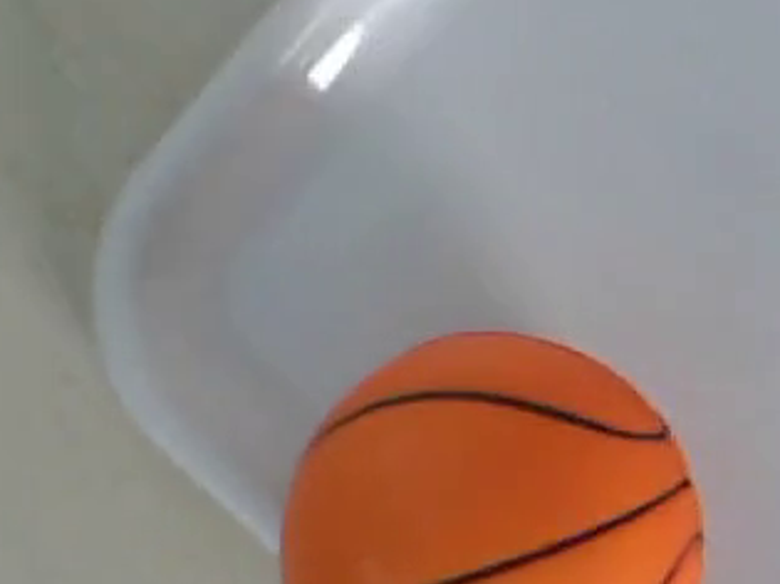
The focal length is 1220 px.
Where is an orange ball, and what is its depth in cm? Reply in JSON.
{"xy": [494, 520], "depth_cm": 14.3}
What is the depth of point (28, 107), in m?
0.208
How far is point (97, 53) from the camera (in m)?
0.206
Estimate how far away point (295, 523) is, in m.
0.154
